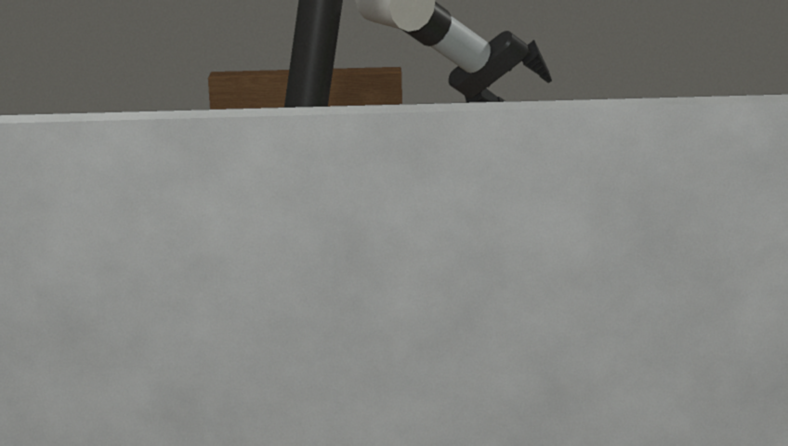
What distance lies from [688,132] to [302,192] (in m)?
0.253

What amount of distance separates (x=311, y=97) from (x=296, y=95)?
1.6cm

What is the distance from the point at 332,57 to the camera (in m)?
1.638

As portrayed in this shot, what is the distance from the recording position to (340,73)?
4.033 metres

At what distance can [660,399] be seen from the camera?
1.034m

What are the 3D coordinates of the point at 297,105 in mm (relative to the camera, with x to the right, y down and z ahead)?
(-105, -128, 1637)

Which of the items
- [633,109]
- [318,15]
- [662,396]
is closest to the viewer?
[633,109]

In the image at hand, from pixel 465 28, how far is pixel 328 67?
0.648 feet

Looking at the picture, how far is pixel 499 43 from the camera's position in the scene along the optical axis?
177.0 centimetres

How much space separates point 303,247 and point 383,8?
71.8cm

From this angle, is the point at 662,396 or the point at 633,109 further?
the point at 662,396

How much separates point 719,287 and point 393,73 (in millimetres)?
3066

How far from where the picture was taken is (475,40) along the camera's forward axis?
175.4 centimetres

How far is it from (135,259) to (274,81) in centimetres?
307.1

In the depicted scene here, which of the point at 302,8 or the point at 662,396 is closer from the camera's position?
the point at 662,396

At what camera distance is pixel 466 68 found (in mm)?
1771

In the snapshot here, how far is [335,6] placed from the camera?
1.622 m

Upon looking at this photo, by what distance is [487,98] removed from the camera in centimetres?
182.8

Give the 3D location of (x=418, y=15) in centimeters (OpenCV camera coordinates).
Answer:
(2.7, -23.2, 167.8)

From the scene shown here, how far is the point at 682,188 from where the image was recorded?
98.4 cm

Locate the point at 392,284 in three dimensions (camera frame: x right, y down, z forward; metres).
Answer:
(-0.001, 0.041, 1.003)

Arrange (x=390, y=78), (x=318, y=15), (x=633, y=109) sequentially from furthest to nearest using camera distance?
(x=390, y=78)
(x=318, y=15)
(x=633, y=109)
